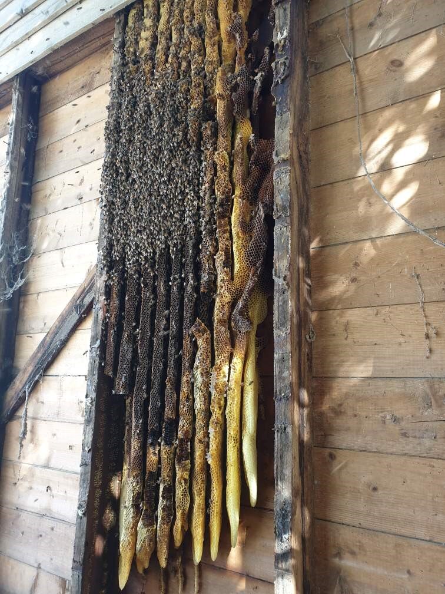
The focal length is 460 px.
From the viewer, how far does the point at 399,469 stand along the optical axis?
1.07m

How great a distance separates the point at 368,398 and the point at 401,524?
0.93 feet

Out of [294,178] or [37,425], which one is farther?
[37,425]

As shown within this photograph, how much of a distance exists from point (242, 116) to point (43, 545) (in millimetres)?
1778

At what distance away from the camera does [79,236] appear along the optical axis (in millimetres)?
2029

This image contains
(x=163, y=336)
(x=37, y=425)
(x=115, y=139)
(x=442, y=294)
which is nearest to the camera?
(x=442, y=294)

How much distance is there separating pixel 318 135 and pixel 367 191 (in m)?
0.25

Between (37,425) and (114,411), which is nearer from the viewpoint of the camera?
(114,411)

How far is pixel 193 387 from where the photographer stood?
4.23 feet

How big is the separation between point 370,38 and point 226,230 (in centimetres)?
70

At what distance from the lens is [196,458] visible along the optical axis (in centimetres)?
123

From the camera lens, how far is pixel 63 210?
2.14 m

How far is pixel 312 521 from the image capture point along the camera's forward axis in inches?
45.3

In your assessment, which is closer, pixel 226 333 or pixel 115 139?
pixel 226 333

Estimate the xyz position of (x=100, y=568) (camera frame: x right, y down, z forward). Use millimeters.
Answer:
(-359, 796, 1363)

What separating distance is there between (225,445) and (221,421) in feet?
0.24

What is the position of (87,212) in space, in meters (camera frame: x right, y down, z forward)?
(-0.59, -0.37, 2.03)

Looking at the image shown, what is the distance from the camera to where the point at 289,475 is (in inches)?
42.3

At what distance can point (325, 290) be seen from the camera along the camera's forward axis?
1.27 metres

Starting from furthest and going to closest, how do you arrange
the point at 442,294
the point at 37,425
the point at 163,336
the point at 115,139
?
the point at 37,425 > the point at 115,139 > the point at 163,336 > the point at 442,294

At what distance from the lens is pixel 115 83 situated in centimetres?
171

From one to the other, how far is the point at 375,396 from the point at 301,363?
195 millimetres

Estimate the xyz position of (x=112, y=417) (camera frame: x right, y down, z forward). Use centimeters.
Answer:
(-35, 38, 147)
